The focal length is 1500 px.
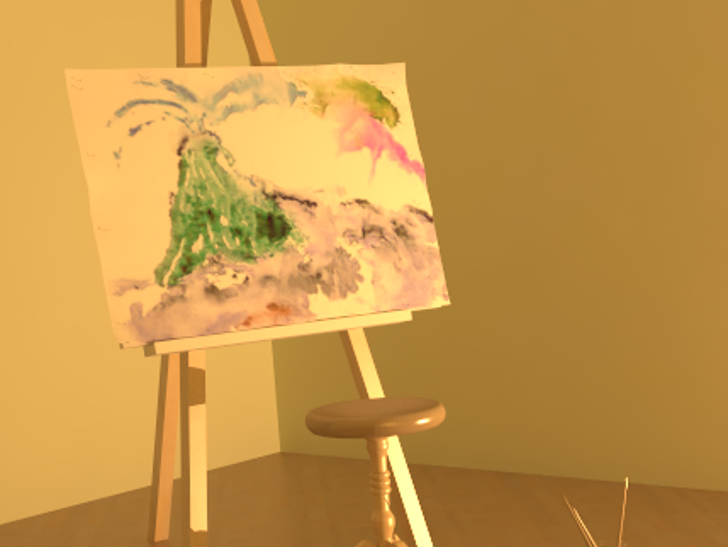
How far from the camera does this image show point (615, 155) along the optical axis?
16.9ft

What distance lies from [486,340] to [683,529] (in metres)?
1.30

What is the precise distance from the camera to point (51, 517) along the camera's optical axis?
5.34m

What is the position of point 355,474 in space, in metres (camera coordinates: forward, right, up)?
(5.72, -0.03, -0.77)

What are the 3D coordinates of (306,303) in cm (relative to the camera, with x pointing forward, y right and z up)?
(411, -16, -8)

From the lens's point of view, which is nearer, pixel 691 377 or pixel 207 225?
pixel 207 225

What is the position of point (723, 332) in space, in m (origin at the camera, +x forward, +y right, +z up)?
(4.93, 1.18, -0.19)

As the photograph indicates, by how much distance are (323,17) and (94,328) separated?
1.50 metres

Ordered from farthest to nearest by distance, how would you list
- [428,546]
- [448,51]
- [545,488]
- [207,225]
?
1. [448,51]
2. [545,488]
3. [428,546]
4. [207,225]

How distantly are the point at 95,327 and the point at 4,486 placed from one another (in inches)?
27.3

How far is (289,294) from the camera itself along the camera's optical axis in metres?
4.08

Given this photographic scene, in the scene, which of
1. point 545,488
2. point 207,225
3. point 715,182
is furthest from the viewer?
point 545,488

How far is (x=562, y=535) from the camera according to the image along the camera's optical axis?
178 inches

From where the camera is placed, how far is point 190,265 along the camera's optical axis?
3.95 m

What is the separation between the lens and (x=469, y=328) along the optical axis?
18.4ft

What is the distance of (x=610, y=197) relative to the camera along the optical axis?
17.0 ft

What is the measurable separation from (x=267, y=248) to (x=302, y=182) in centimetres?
23

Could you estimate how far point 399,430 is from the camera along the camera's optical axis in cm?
358

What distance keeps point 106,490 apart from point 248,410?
0.79 m

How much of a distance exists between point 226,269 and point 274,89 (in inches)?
21.5

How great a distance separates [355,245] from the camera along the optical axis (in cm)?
423

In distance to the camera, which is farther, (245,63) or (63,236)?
(245,63)
